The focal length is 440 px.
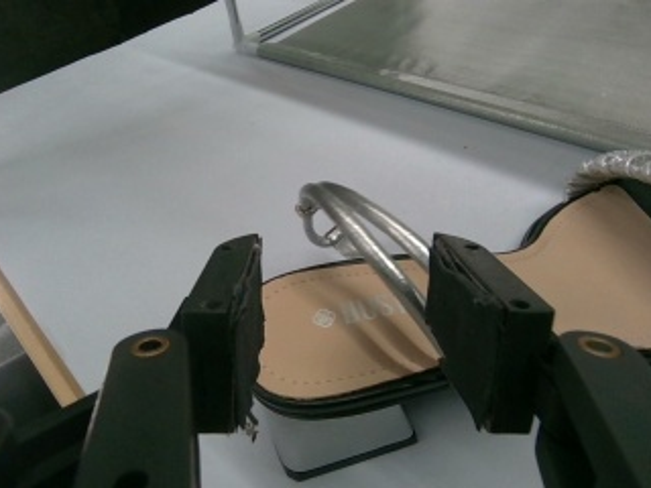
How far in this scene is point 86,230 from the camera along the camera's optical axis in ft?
0.89

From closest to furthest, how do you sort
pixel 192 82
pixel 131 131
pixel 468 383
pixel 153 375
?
pixel 153 375, pixel 468 383, pixel 131 131, pixel 192 82

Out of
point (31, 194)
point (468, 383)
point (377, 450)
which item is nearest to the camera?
point (468, 383)

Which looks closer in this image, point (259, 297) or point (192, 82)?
point (259, 297)

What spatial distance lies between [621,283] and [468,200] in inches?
3.49

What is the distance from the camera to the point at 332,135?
0.31m

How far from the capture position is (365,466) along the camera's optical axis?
0.16 meters

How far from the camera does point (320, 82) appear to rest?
1.195ft

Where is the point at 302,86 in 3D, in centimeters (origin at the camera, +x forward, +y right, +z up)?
(36.3, -2.0, 13.0)

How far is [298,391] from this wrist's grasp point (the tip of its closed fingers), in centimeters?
3.8

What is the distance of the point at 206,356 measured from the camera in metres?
0.07

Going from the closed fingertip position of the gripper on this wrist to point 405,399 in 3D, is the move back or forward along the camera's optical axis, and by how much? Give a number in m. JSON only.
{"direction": "forward", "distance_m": 0.019}

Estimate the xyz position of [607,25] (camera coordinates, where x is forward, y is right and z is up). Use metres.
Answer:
(0.366, 0.228, 0.178)

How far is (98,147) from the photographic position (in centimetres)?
33.8

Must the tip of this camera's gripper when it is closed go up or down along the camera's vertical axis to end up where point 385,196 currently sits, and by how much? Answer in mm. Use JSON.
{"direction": "up", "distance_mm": 36}

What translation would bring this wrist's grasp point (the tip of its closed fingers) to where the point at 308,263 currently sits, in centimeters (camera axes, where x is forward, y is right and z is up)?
(11.6, -1.4, -0.1)

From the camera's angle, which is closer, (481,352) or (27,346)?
(481,352)

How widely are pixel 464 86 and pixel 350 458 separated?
0.27 m

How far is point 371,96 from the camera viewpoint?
0.34 meters

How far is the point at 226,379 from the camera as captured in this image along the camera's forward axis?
7.5 cm

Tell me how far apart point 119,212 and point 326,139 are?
0.15 metres

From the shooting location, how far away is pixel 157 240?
0.837 feet

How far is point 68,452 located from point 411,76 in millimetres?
341

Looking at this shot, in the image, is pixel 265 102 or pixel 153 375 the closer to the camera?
pixel 153 375

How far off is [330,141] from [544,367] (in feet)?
0.82

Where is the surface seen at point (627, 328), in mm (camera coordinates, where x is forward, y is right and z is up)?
(161, 108, -30)
